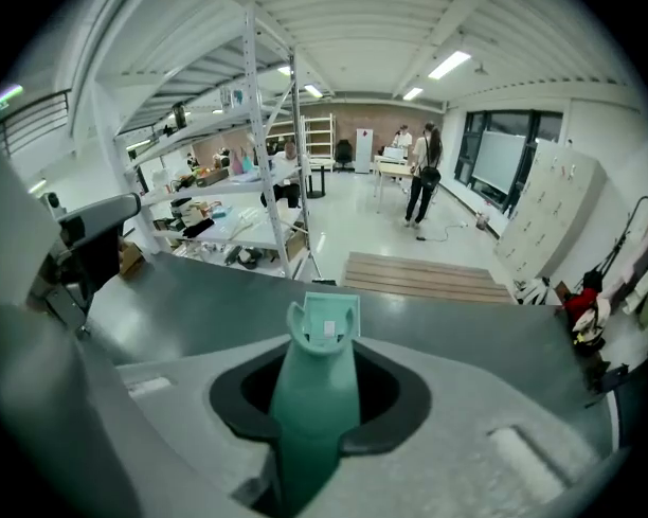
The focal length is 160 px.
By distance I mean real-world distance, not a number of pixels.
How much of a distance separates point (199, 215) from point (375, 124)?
19.288 feet

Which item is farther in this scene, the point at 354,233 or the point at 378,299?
the point at 354,233

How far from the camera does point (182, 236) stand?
4.115 ft

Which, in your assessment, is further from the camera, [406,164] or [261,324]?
[406,164]

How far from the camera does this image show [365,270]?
5.180 feet

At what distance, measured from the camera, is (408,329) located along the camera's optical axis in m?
0.892

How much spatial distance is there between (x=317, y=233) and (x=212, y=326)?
1785 mm

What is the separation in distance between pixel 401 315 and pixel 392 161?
4269 millimetres

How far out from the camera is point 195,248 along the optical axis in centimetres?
173.3

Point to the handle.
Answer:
(313, 403)

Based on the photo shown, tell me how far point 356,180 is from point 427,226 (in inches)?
114.47

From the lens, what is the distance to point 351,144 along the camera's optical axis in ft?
16.183

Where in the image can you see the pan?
(329, 321)

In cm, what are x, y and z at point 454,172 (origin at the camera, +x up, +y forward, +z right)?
(282.2, 399.1, 428.3)

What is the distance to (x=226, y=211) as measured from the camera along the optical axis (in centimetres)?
153.4

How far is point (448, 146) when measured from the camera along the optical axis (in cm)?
389.6

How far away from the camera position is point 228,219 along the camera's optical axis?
1451mm

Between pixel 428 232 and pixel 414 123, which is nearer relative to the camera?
pixel 428 232

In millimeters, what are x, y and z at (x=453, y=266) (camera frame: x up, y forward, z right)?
(-95, 1593, 1527)
